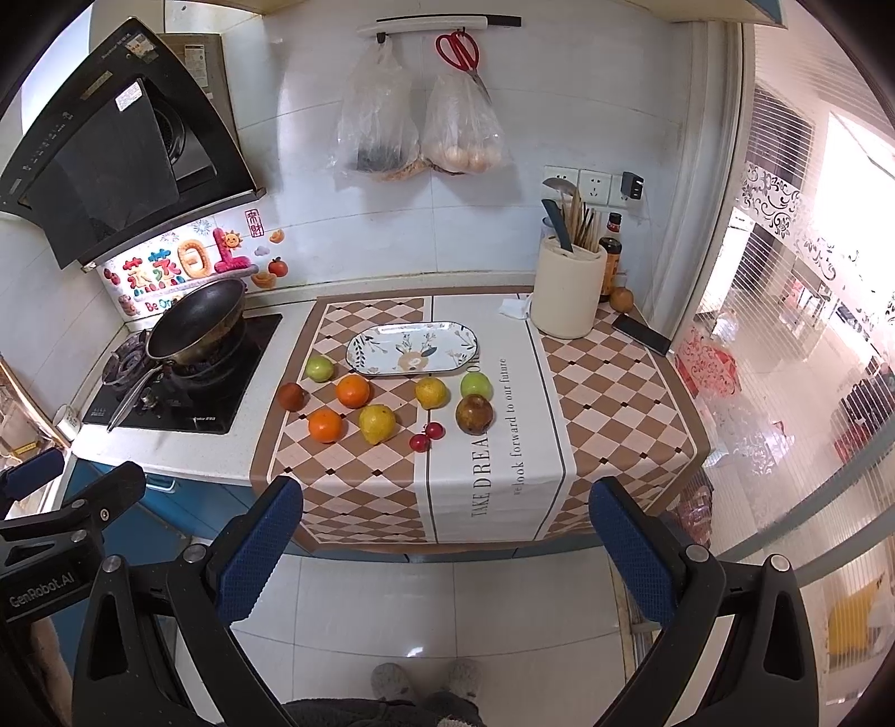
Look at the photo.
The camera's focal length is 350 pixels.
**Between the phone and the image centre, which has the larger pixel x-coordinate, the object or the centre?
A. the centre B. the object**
B

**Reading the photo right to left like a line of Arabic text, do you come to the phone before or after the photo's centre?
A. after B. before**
B

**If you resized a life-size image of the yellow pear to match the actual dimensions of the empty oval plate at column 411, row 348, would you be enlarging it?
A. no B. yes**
B

